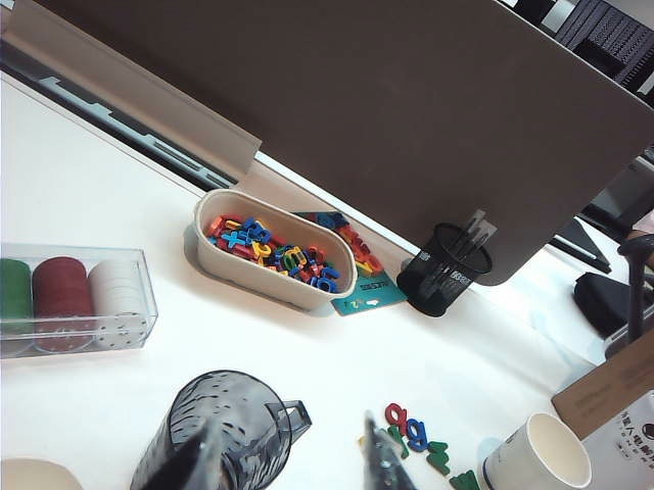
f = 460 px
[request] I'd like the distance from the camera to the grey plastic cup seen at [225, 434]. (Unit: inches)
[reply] ~13.3 in
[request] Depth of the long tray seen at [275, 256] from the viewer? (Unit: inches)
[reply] ~20.4 in
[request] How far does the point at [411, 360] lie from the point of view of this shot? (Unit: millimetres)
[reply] ~549 mm
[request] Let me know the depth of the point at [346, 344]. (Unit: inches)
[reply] ~20.3 in
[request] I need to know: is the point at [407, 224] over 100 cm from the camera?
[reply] No
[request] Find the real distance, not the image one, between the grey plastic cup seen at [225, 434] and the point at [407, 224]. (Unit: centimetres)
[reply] ~43.8 cm
